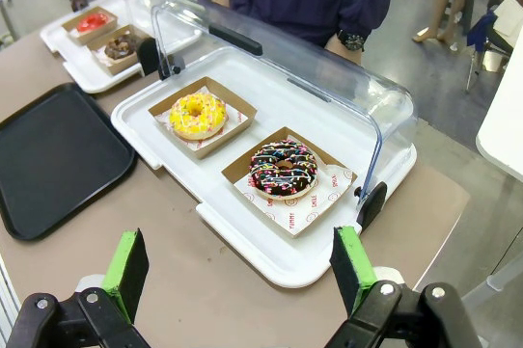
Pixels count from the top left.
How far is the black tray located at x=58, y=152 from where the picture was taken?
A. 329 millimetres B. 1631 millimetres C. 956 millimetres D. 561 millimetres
D. 561 millimetres
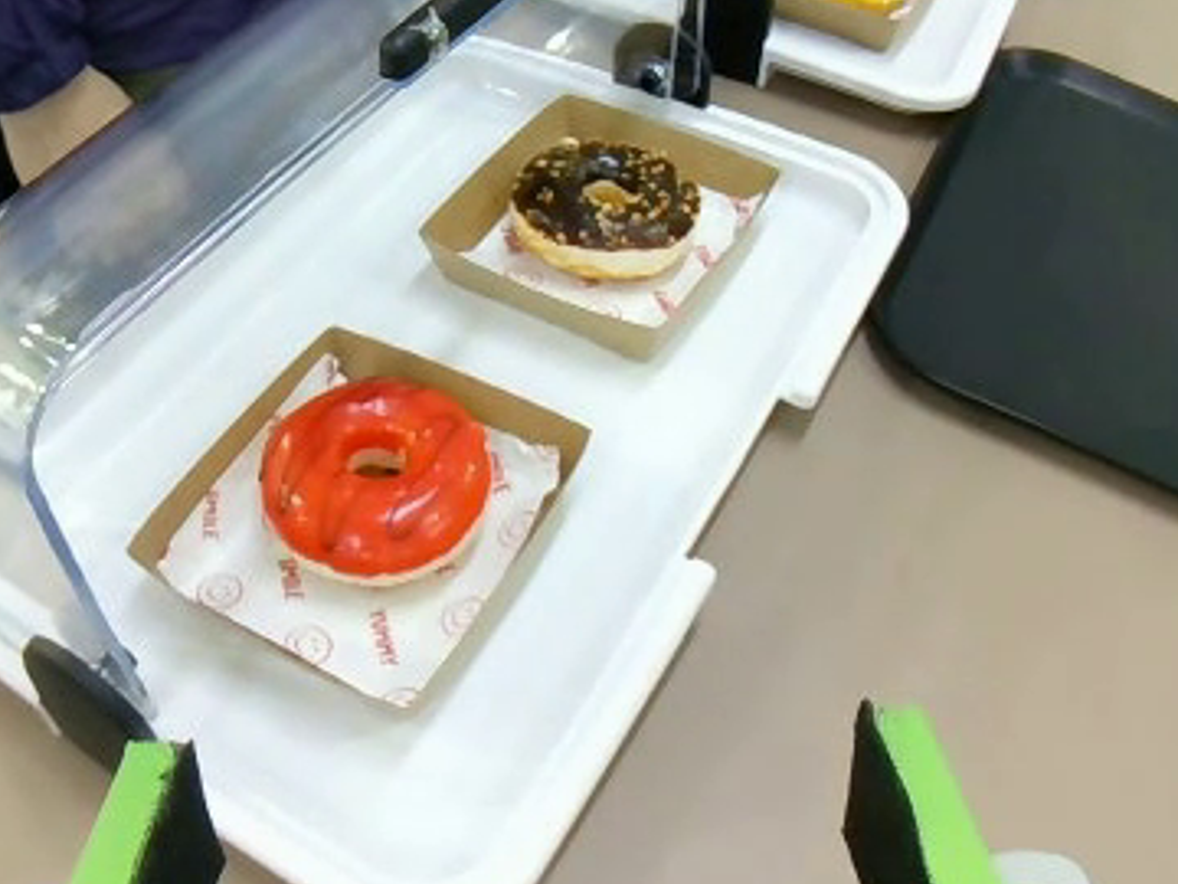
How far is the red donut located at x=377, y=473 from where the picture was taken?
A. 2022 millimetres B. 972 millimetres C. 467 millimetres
C. 467 millimetres
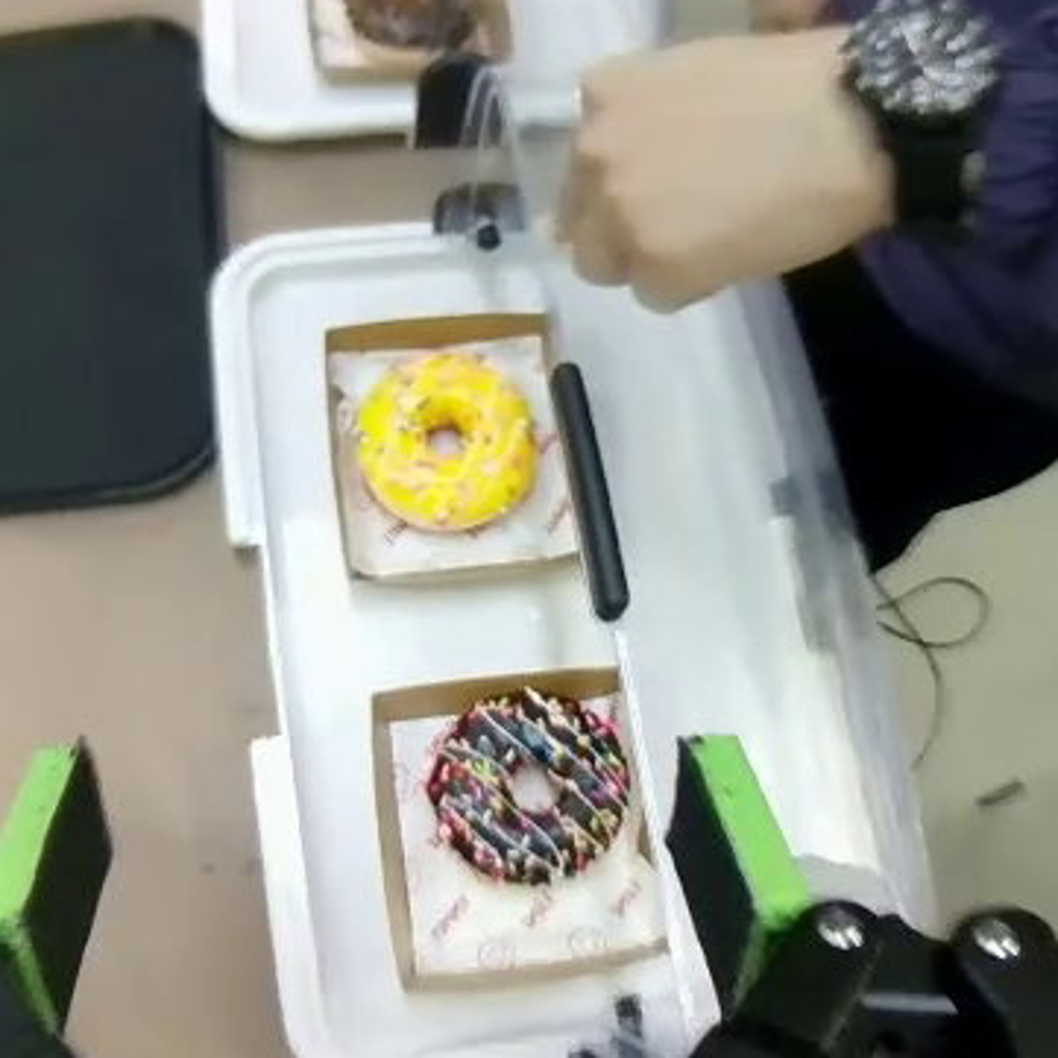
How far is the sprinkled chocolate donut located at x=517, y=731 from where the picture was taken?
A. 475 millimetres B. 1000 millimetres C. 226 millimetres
A. 475 millimetres
